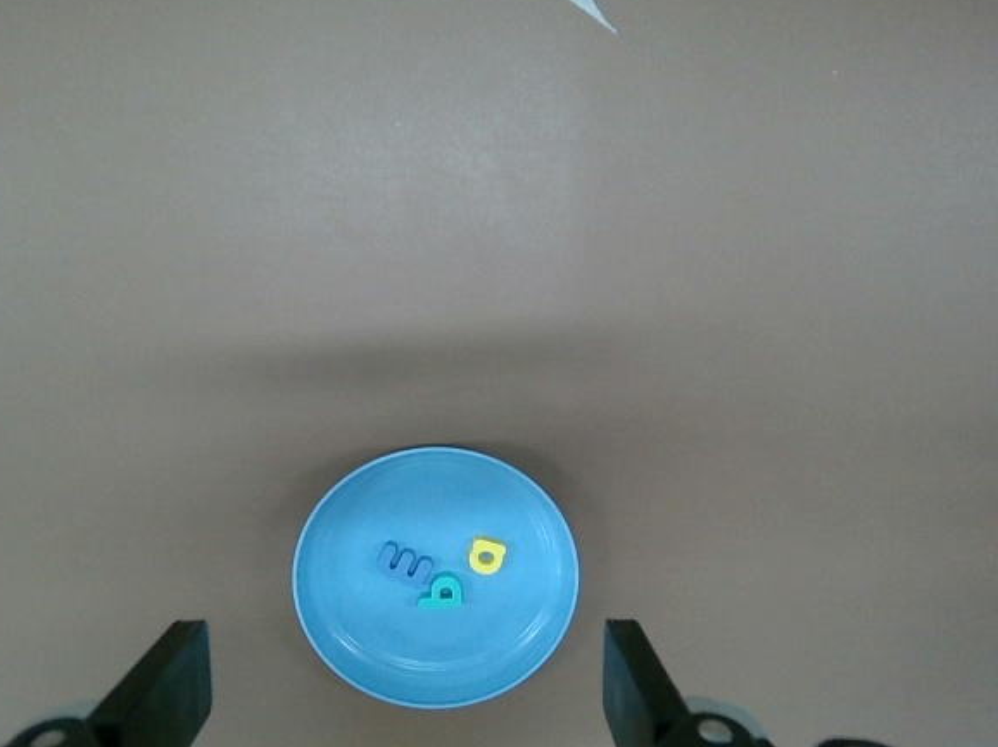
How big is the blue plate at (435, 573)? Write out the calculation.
Real size ≈ 19.7 cm
Opposite edges: (294, 577), (577, 577)
Apparent size = 577 - 294 = 283 px
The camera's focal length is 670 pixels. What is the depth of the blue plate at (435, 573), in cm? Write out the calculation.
Depth = focal length × real size / apparent size = 670 × 19.7 / 283 = 46.6 cm
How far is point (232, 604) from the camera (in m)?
0.487
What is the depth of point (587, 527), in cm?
48.5
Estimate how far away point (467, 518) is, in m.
0.474
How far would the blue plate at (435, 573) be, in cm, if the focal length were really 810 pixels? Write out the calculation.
Depth = focal length × real size / apparent size = 810 × 19.7 / 283 = 56.4 cm
